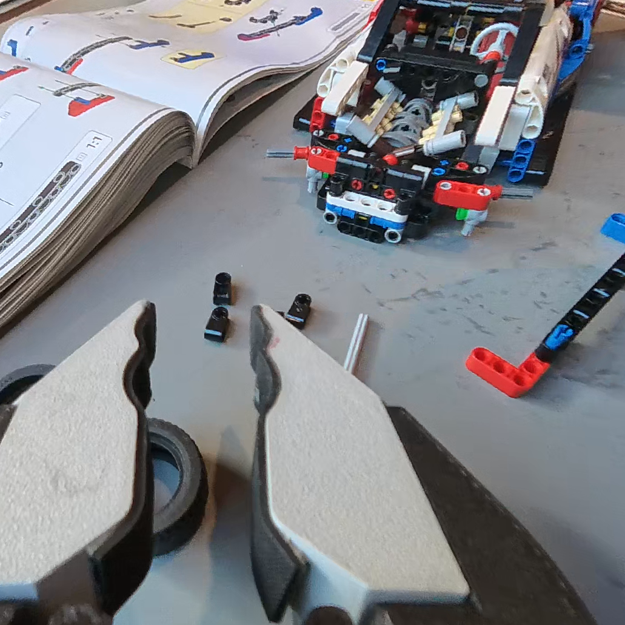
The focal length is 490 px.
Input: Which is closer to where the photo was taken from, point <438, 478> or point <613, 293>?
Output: Closer: point <438, 478>
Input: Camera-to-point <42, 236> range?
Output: Roughly 20.7 cm from the viewpoint.
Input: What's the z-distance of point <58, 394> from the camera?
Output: Roughly 8.6 cm.
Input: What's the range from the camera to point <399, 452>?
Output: It's about 8.7 cm away.
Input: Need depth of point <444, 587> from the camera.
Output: 6.6 cm, roughly.
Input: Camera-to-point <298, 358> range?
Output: Roughly 10.9 cm.
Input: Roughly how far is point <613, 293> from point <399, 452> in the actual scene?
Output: It comes to 17.5 cm.
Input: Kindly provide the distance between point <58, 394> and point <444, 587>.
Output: 7.2 cm
